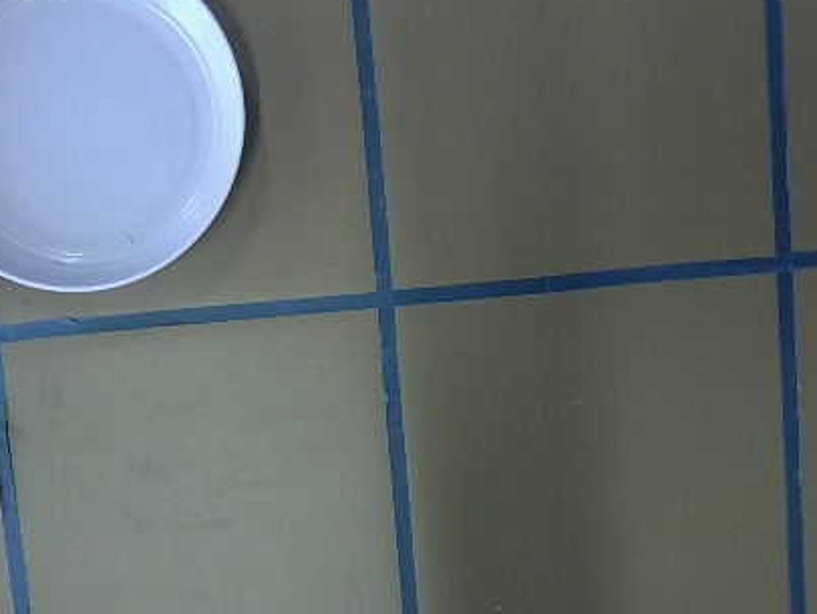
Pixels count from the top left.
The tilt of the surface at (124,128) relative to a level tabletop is 0°.
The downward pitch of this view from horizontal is 86°.
